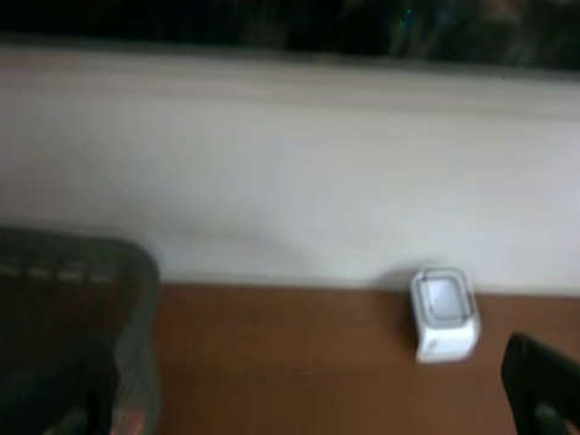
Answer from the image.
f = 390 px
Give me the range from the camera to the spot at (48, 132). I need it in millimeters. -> roughly 526 mm
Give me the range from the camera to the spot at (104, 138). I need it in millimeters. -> roughly 529 mm
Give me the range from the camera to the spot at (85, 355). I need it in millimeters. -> roughly 87 mm
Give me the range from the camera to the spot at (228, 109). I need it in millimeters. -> roughly 493 mm
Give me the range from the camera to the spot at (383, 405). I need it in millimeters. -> roughly 564 mm
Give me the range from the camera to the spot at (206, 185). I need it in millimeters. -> roughly 577 mm
